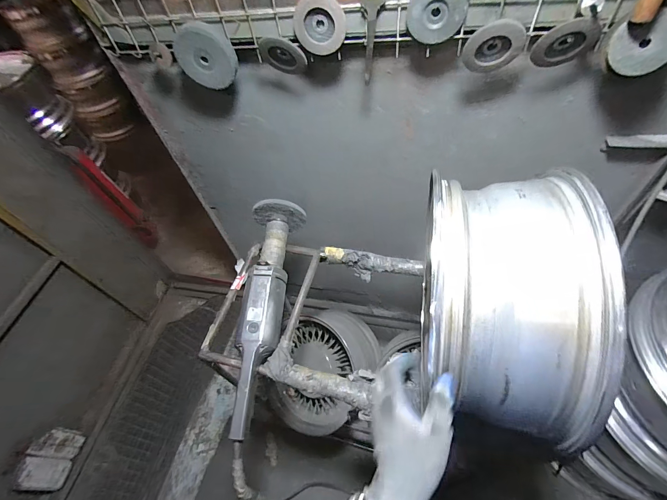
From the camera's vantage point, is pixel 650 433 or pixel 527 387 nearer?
pixel 527 387

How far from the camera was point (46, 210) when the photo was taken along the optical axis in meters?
1.145

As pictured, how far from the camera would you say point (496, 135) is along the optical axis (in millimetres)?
721

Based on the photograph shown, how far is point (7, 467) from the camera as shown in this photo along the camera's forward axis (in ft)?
3.337

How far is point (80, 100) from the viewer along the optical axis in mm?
2113

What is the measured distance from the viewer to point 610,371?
0.338 metres

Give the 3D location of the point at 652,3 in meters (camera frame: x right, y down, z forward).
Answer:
(0.433, -0.334, 0.439)

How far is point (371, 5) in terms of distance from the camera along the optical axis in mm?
543

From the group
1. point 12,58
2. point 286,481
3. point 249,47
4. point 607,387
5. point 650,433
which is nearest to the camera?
point 607,387

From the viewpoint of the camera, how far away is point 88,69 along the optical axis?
80.53 inches

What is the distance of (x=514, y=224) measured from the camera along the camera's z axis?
0.419m

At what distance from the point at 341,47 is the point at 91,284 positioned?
1338mm

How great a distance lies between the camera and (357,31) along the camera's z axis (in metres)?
0.581

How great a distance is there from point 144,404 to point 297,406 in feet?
2.266

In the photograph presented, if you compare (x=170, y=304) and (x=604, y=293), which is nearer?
(x=604, y=293)

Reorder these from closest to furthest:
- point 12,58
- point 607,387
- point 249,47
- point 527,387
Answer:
point 607,387
point 527,387
point 249,47
point 12,58

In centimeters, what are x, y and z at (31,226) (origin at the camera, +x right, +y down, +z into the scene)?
(-103.0, -7.9, 110.7)

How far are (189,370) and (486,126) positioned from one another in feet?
4.642

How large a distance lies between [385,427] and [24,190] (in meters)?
1.342

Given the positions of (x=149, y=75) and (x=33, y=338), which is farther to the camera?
(x=33, y=338)

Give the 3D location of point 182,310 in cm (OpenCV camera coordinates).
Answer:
(-72.3, 29.1, 154.7)

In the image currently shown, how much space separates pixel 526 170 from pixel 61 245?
5.010ft

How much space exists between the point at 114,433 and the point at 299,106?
1.363m
